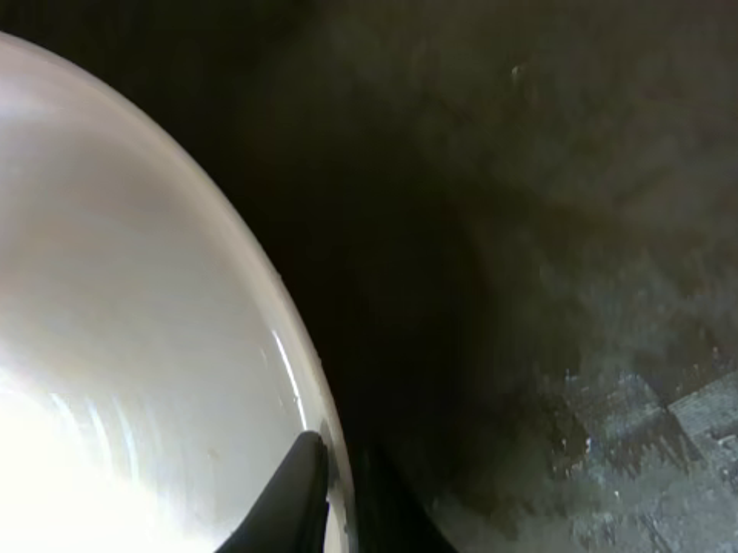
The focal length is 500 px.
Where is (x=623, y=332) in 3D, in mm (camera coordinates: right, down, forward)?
(44, 10, 89)

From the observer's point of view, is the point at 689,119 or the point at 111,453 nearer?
the point at 689,119

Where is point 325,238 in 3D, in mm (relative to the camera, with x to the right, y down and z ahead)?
(-9, -7, 99)

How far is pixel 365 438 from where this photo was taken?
3.94 inches

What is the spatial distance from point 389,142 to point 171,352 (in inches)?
2.66

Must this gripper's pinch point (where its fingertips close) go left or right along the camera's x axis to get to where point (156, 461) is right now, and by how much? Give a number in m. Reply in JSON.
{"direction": "left", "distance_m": 0.044}

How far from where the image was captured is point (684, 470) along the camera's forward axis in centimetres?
8.7

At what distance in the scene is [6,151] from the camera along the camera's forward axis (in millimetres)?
111

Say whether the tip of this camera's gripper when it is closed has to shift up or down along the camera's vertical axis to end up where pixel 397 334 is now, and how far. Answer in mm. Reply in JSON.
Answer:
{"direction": "up", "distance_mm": 23}

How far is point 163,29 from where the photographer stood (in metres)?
0.103

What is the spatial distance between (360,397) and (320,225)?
3.5 cm

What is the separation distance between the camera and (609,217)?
0.287 feet

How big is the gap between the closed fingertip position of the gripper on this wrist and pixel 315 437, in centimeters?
0.9

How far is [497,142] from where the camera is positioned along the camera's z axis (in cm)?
9.0

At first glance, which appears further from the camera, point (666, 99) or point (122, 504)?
point (122, 504)

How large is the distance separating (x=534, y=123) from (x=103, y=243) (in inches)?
3.82

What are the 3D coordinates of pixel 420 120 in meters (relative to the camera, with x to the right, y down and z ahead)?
(0.009, -0.029, 0.092)

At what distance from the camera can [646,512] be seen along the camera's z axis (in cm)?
8.9

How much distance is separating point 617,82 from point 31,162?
0.408 feet

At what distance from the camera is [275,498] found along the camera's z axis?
0.066 metres

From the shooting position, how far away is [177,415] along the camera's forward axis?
11.2 centimetres

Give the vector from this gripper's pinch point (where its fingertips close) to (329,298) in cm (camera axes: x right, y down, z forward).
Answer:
(-0.2, -3.0, 0.5)

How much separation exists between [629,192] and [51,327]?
0.430 feet

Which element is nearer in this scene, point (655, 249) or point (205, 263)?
point (655, 249)

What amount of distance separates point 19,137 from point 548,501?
5.39 inches
